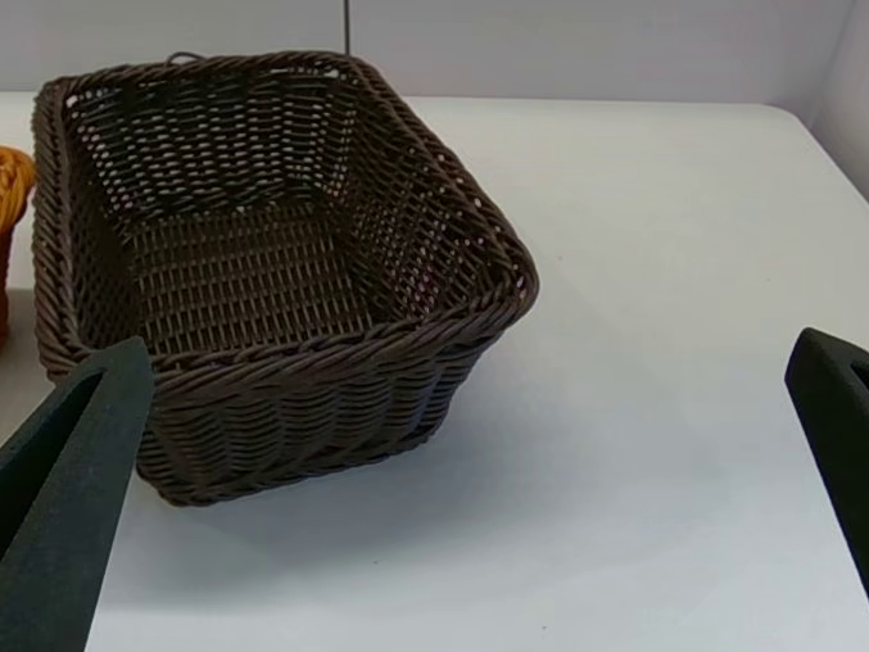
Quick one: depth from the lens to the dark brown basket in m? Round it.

0.53m.

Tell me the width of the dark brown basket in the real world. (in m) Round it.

0.21m.

